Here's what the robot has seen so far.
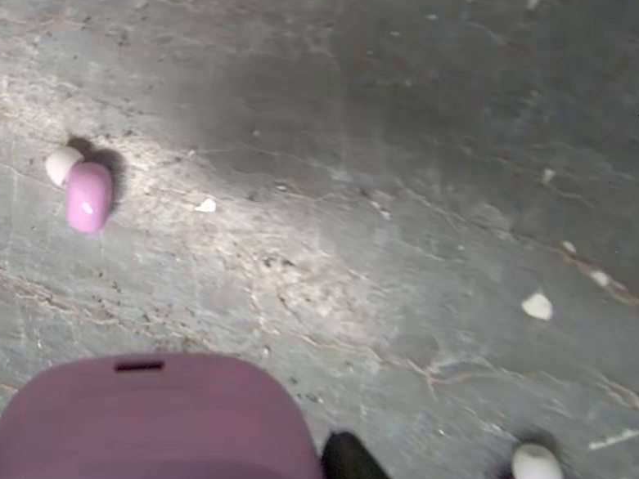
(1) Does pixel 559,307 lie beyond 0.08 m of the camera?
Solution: Yes
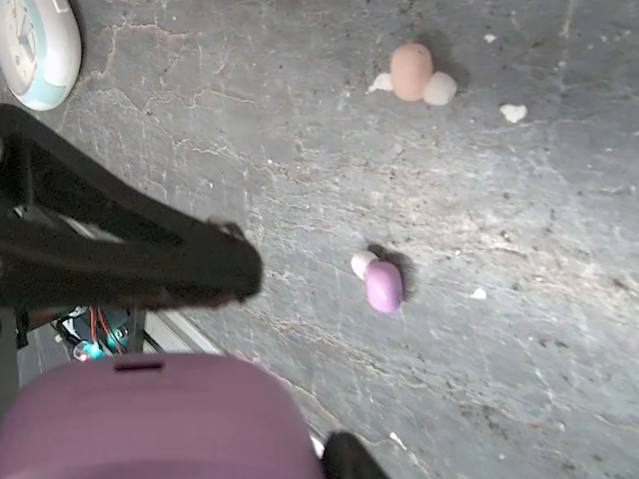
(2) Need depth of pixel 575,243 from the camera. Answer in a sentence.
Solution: The range from the camera to pixel 575,243 is 0.235 m.
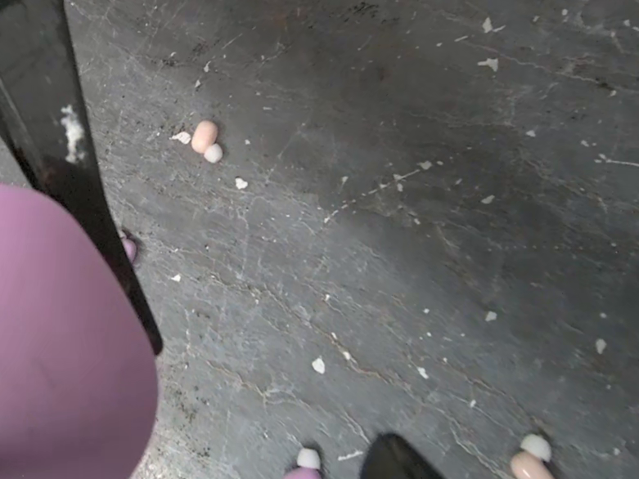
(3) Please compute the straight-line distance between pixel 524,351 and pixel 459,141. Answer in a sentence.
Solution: The 3D distance between pixel 524,351 and pixel 459,141 comes to 0.115 m.
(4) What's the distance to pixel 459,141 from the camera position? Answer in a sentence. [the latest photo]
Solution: The camera is separated from pixel 459,141 by 0.372 m.
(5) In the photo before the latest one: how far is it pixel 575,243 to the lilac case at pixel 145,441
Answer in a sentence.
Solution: Pixel 575,243 and the lilac case at pixel 145,441 sit about 0.189 m from each other.
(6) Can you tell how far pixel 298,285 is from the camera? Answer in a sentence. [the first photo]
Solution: Pixel 298,285 sits 0.186 m from the camera.
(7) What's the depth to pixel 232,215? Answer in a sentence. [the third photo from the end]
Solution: The camera sees pixel 232,215 at a depth of 0.176 m.
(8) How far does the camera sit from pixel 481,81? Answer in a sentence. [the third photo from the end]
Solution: From the lens, pixel 481,81 is about 0.163 m away.
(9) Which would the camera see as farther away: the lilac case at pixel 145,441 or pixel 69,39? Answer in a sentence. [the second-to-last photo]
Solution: Of the two, the lilac case at pixel 145,441 and pixel 69,39, the farther is pixel 69,39.
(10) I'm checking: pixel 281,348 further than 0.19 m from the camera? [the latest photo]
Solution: Yes
